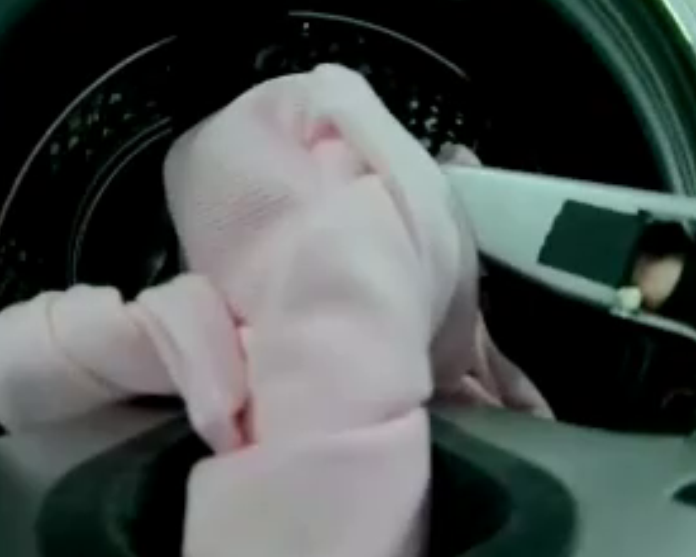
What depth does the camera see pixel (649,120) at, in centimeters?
16.1 cm
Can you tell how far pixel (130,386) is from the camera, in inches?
3.5 in
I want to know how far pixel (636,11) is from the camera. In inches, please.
6.0 in
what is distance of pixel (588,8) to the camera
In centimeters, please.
14.0 cm
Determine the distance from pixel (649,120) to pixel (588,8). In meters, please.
0.065 m
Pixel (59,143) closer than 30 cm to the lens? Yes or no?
yes
